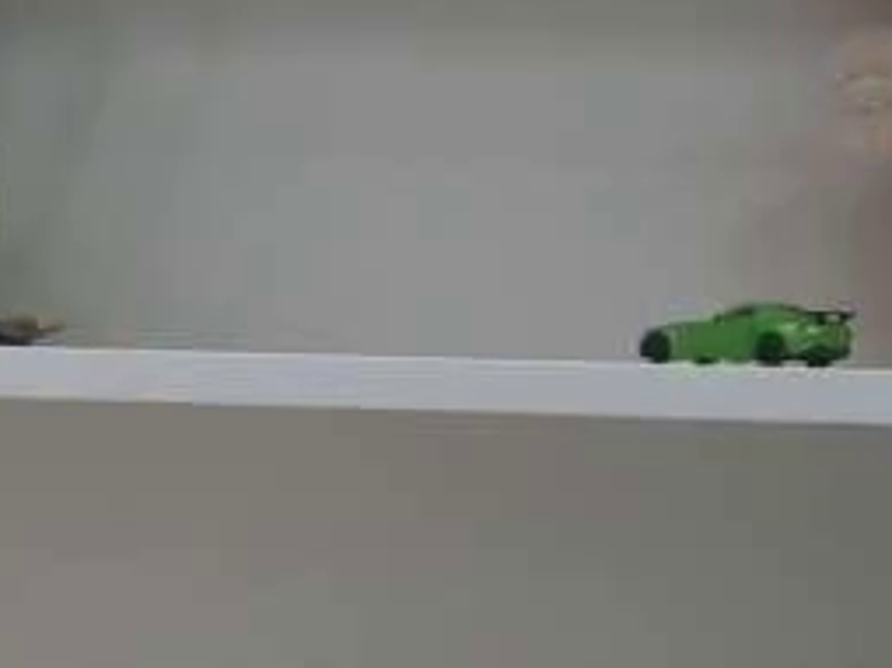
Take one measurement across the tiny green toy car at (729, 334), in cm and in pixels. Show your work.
True span ≈ 7.8 cm
Edge pixels: (645, 334), (855, 334)
Span in the image = 855 − 645 = 210 px
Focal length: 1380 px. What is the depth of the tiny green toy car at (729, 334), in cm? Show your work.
Depth = focal length × true span ÷ span in the image = 1380 × 7.8 ÷ 210 = 51.3 cm
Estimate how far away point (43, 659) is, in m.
0.739
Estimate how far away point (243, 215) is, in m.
0.707
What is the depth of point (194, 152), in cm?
70.7
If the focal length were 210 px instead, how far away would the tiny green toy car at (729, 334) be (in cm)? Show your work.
Depth = focal length × true span ÷ span in the image = 210 × 7.8 ÷ 210 = 7.8 cm
